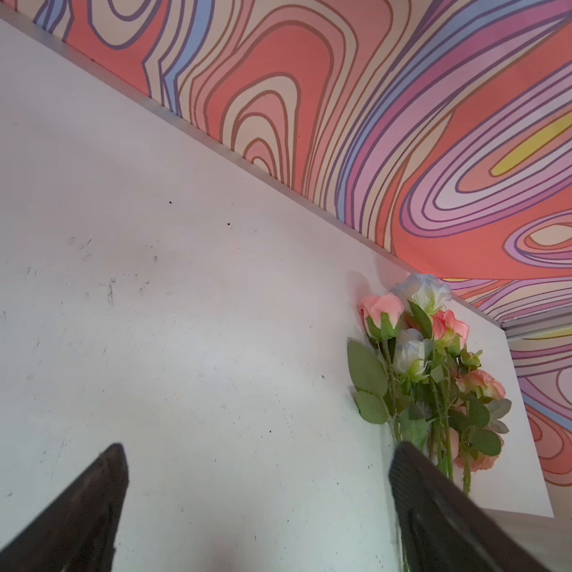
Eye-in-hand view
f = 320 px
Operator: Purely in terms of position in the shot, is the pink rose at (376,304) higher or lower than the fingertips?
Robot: In the shot, the pink rose at (376,304) appears higher than the fingertips.
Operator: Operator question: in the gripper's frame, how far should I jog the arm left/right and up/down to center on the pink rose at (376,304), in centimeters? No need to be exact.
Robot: To center the pink rose at (376,304) on the tool axis, the gripper moves 16 cm right and 13 cm down.
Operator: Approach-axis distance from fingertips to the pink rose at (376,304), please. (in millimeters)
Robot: Depth-wise, along the approach, the pink rose at (376,304) lies in front of the fingers by 303 mm.
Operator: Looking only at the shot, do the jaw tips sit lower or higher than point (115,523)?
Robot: The jaw tips are higher in the shot.
